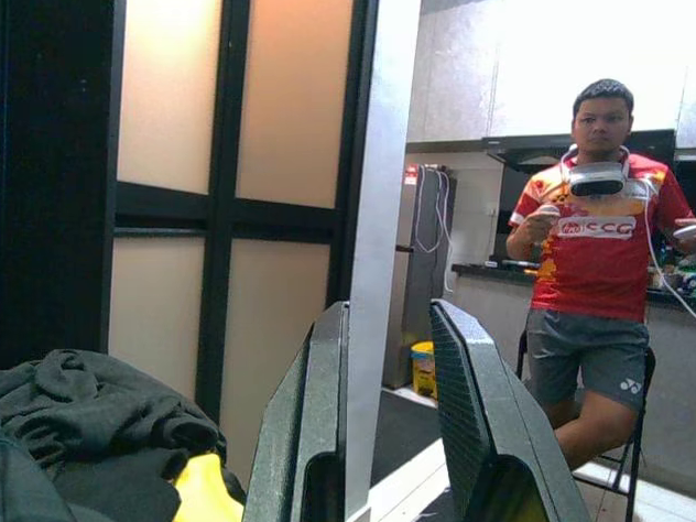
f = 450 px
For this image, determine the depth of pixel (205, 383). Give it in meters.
0.969 meters
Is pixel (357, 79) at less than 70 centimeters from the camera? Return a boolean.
false
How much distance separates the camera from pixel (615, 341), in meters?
1.280 meters
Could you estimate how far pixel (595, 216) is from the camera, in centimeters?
134.9 centimeters
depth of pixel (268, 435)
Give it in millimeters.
71 millimeters
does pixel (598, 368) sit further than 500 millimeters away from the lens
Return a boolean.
true
